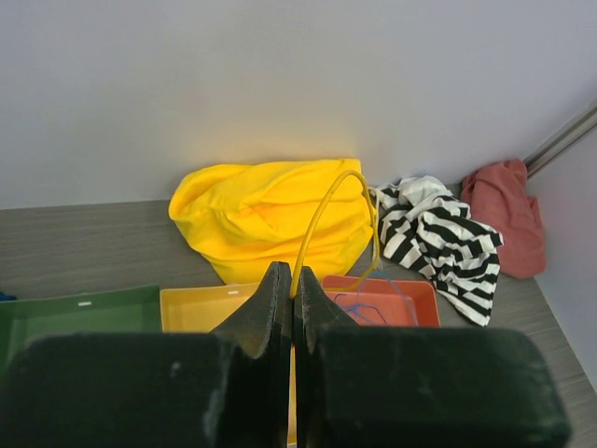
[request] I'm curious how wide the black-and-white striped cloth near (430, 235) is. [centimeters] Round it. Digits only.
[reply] 14
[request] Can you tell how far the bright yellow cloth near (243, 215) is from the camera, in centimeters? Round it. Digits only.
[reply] 48
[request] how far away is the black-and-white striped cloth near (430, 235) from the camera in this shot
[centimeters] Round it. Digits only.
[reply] 61
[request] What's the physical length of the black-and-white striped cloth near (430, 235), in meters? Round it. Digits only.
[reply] 0.28
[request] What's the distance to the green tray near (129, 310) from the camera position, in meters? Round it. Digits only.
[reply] 0.50
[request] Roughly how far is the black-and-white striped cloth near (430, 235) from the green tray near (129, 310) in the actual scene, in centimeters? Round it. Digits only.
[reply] 48
